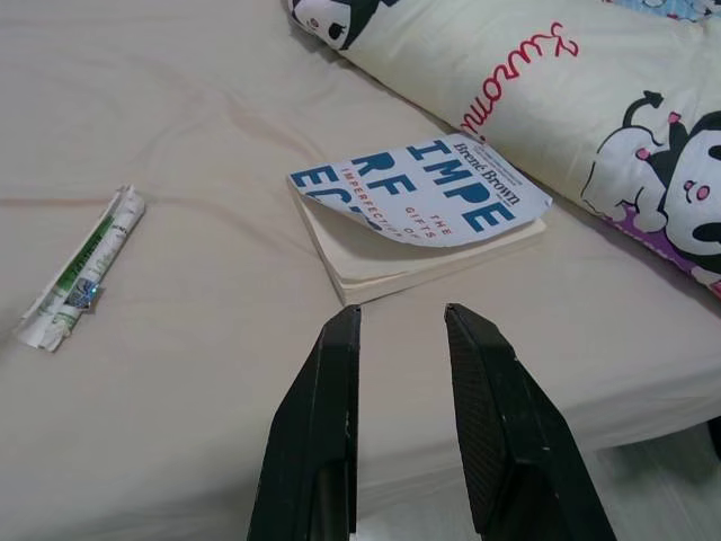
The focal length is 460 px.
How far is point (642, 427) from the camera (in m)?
0.428
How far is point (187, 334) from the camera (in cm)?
33.8
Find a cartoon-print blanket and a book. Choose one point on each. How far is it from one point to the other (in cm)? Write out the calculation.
Cartoon-print blanket: pixel (594, 95), depth: about 39.5 cm
Book: pixel (399, 219), depth: about 38.3 cm
Difference in the image plane: about 20.1 cm
Depth difference = 39.5 - 38.3 = 1.2 cm
Total distance = sqrt(difference in the image plane^2 + depth difference^2) = sqrt(20.1^2 + 1.2^2) = 20.1 cm
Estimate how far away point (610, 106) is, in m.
0.390
